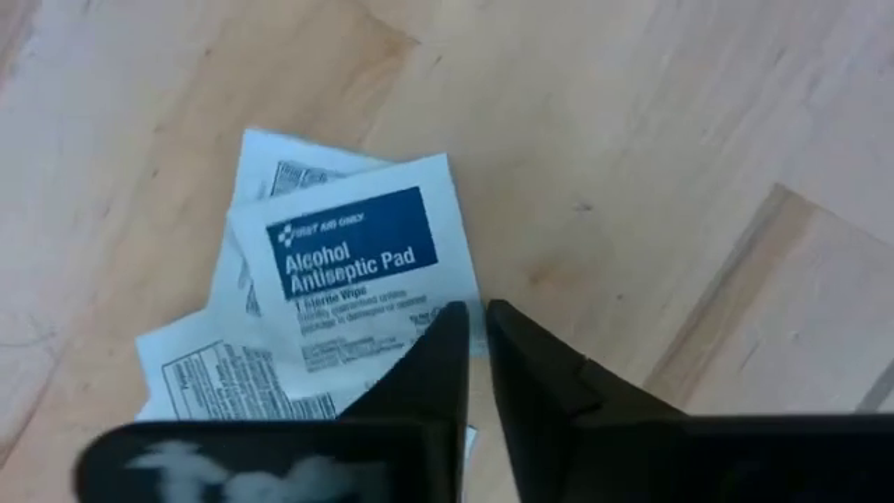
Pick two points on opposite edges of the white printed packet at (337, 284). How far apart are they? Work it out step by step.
Actual span ≈ 4.7 cm
Edges: (260, 305), (468, 251)
Apparent span = √((468 − 260)² + (305 − 251)²) = 215 px
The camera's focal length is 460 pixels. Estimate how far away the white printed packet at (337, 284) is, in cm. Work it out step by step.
Distance from the camera = focal length × actual span / apparent span = 460 × 4.7 / 215 = 10.1 cm
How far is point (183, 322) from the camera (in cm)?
10.0
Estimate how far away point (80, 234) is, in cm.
10.8
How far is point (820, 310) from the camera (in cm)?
9.6
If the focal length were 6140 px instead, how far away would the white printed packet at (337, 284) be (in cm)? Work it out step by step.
Distance from the camera = focal length × actual span / apparent span = 6140 × 4.7 / 215 = 134.2 cm
